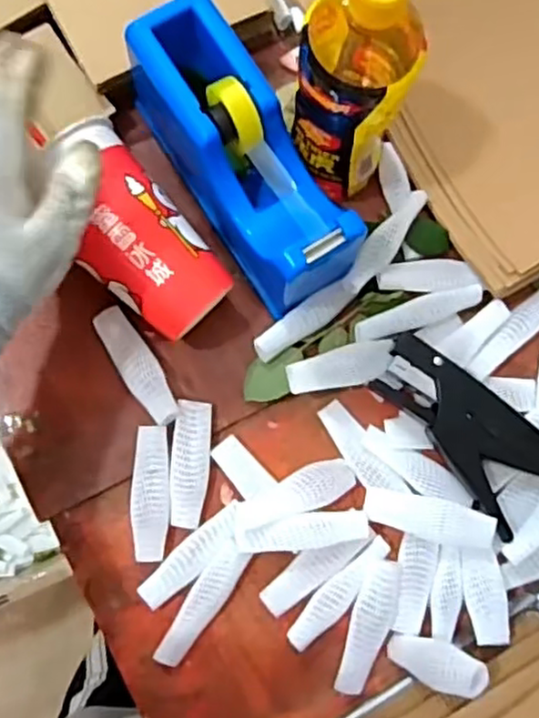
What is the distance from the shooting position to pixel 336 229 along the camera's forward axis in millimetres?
414

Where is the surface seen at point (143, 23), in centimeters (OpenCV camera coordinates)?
(-7.9, -21.1, 43.6)

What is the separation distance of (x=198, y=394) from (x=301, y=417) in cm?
7.6

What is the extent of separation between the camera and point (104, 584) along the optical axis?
47.2cm

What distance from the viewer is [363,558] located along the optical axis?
1.551ft

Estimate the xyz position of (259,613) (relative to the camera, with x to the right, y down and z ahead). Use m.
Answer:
(-0.007, 0.175, 0.477)

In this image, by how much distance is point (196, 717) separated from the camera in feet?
1.516

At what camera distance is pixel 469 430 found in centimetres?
47.1

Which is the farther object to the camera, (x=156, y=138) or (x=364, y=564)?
(x=156, y=138)

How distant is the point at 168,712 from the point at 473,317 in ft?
1.132

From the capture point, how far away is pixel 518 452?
47.3cm

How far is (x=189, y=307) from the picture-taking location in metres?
0.445

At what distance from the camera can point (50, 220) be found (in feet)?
1.181

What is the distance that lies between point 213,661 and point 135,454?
0.149 m

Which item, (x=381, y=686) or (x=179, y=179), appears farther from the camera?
(x=179, y=179)

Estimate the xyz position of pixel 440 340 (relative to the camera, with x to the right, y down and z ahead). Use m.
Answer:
(0.125, -0.013, 0.505)

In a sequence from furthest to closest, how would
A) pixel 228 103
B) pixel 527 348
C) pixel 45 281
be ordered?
pixel 527 348 → pixel 228 103 → pixel 45 281

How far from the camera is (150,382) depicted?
1.555 feet

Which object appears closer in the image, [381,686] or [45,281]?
[45,281]

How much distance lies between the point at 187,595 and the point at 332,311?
0.714 feet

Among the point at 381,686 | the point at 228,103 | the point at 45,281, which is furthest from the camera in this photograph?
the point at 381,686

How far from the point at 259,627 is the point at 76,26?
44.3 cm

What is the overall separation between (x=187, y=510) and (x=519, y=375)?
0.261 m
